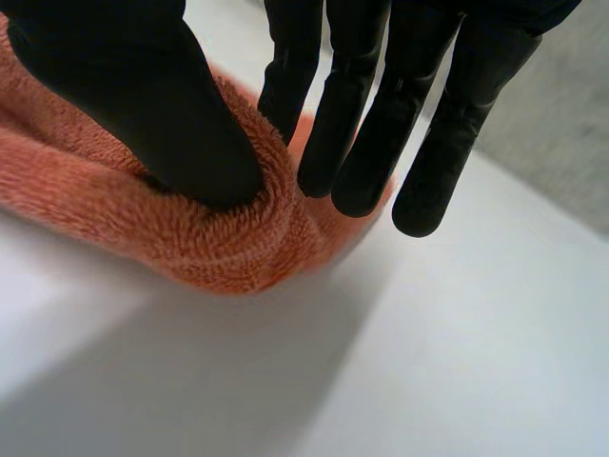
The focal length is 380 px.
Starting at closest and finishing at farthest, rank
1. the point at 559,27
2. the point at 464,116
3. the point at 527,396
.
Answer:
the point at 464,116
the point at 527,396
the point at 559,27

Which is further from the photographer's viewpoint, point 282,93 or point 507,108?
point 507,108

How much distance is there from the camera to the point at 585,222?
1.855 ft

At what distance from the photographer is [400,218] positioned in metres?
0.12

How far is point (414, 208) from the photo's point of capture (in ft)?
0.39

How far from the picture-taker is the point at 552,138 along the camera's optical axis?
1.814 ft

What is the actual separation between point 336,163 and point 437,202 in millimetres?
44

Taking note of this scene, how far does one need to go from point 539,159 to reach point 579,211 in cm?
10.0

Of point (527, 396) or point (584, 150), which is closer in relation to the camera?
point (527, 396)

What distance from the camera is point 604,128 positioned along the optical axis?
520 mm

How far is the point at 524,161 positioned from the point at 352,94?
1.805 ft

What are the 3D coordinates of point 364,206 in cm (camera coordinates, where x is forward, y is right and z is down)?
(13.1, 2.2, -0.7)

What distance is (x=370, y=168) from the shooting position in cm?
12.9

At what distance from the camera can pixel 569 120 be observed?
536mm

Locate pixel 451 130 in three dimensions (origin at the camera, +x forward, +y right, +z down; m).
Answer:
(0.118, 0.048, -0.030)

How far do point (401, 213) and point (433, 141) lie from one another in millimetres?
25

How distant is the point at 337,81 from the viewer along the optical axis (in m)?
0.14

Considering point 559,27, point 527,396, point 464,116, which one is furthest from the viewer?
point 559,27

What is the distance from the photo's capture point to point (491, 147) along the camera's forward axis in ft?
1.95

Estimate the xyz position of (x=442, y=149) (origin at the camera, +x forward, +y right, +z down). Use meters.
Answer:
(0.119, 0.045, -0.024)

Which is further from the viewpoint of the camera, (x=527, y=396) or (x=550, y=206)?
(x=550, y=206)
